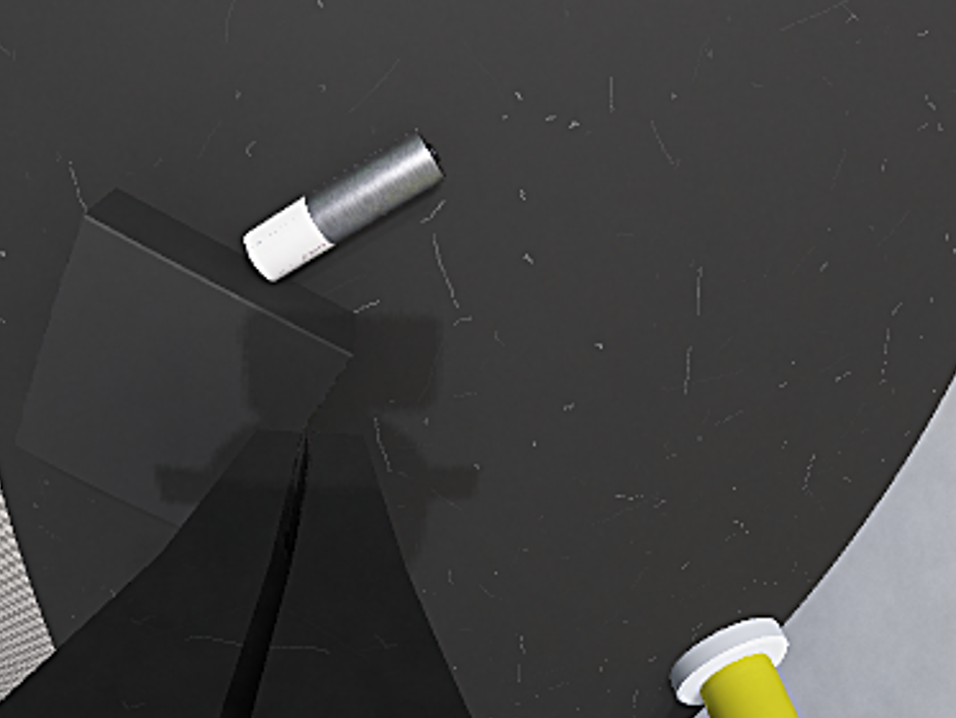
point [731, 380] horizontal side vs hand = Right.
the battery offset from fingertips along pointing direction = 11 cm.
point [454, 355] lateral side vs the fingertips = Right.
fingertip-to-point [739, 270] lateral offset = Right 15 cm.
